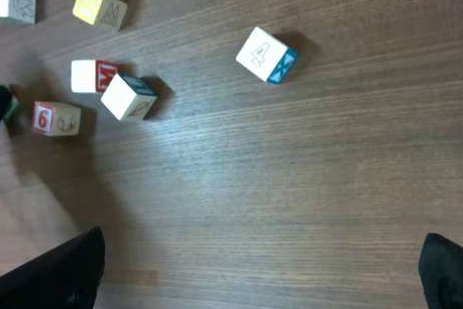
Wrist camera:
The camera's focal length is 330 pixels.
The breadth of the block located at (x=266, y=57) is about 1.5 inches.
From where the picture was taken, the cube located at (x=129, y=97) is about 11.2 inches away.
